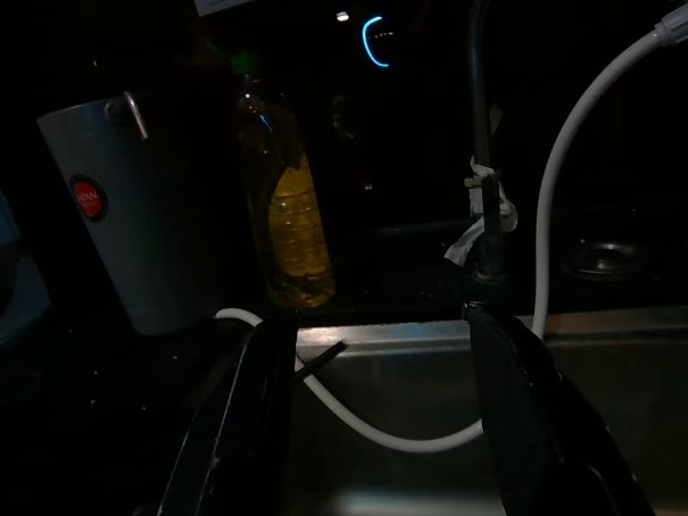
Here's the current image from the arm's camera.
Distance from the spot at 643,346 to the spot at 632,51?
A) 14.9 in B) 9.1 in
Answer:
B)
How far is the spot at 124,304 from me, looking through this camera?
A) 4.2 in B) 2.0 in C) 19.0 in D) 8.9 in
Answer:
C)
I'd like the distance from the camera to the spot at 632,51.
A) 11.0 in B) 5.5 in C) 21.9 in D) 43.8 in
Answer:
A)
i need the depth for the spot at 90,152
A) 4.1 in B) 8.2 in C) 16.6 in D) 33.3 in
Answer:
C)
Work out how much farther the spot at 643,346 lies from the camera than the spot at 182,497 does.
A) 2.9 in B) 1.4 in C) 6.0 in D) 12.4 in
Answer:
D)
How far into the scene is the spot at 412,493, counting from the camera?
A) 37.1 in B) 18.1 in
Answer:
B)
